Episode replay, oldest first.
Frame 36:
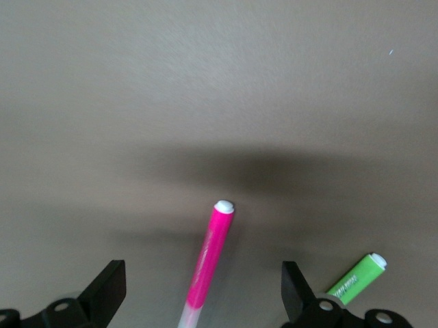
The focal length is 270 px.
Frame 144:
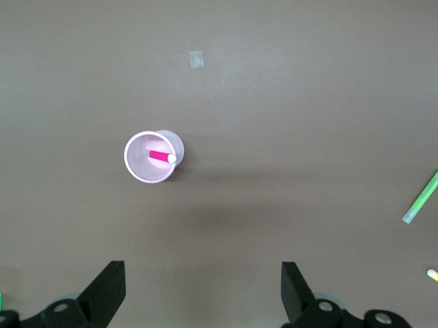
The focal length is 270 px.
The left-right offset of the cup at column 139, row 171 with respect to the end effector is 0.14 metres left.
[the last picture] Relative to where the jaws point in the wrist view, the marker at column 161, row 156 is 0.05 metres up.
